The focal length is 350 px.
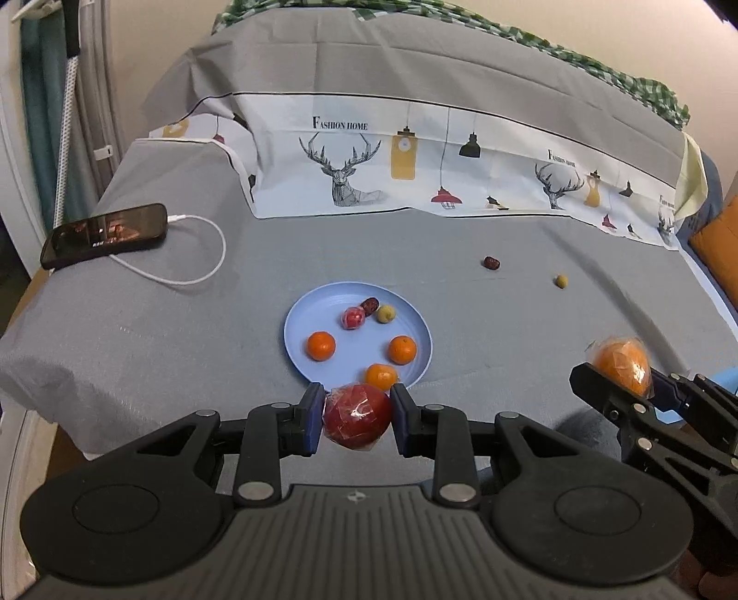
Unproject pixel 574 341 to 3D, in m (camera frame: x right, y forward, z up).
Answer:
(0.383, 0.523, -0.060)

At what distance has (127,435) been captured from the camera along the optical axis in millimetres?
233

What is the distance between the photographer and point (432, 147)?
2.425 feet

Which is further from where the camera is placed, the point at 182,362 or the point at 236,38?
the point at 236,38

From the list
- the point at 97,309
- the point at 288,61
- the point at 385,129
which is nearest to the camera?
the point at 97,309

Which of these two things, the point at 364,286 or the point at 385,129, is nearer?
the point at 364,286

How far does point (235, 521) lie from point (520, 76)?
95.2 cm

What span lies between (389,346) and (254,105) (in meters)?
0.568

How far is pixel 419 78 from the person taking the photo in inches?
25.24

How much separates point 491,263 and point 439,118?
369mm

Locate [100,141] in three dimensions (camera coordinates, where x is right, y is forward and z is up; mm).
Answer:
(-651, 601, 419)

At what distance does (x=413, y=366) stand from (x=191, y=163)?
17.56 inches

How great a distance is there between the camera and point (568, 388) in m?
0.454

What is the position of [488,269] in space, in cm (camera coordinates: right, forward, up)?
(24.8, 62.4, 7.3)

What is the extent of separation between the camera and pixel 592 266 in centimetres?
66.6

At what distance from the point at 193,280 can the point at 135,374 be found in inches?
5.02

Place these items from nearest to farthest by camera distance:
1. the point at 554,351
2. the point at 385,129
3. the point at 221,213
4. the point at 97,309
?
the point at 97,309 < the point at 221,213 < the point at 554,351 < the point at 385,129

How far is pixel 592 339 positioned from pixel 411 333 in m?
0.362

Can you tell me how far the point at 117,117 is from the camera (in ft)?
2.376

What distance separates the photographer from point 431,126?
0.707 metres

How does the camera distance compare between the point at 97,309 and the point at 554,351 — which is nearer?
the point at 97,309

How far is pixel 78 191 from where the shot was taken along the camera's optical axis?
0.631 meters

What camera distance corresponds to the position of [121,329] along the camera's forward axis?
25.8 cm
